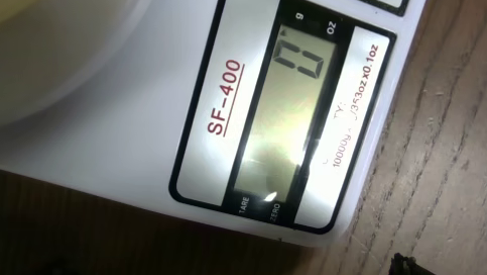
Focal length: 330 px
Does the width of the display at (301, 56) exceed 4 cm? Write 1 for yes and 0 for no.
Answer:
0
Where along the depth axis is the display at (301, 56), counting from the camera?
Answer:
I'd say 10.0 cm.
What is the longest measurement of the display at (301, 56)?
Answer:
It measures roughly 5.2 cm.
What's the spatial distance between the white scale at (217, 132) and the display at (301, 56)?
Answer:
It comes to 3.5 cm.
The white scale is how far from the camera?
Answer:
Looks like 9.9 cm.
